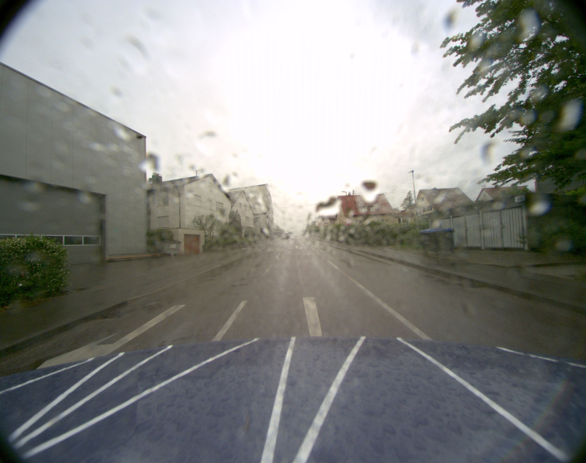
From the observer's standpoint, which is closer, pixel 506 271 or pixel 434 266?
pixel 506 271

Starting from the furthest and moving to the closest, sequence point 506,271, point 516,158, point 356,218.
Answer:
point 356,218 → point 506,271 → point 516,158

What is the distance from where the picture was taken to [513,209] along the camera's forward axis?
839 centimetres

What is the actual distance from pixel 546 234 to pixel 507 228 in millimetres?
1273

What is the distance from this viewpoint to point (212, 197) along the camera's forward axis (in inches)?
1184

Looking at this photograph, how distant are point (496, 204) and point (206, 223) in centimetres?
2559

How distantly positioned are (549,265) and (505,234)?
2251 millimetres

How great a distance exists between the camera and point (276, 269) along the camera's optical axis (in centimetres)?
984

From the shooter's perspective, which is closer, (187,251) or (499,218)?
(499,218)

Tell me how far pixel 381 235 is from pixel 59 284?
22.0 m

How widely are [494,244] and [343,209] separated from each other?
3541cm

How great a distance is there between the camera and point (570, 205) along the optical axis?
8.01m

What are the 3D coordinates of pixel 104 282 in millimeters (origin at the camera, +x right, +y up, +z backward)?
(-7146, -1832, -7764)

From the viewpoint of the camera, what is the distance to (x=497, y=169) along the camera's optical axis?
723cm

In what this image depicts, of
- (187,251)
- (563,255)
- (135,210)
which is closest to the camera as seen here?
(563,255)

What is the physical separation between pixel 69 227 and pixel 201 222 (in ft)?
41.9

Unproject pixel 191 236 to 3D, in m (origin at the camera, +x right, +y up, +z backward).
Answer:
(-11.09, -0.28, -22.32)

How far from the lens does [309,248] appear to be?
20.5 m

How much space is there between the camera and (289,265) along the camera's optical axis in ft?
35.1

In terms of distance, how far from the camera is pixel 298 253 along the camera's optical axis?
16.4 metres

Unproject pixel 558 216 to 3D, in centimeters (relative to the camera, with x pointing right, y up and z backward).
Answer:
(1030, 66, -802)

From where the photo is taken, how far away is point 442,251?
9.70 metres

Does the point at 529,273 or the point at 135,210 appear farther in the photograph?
the point at 135,210
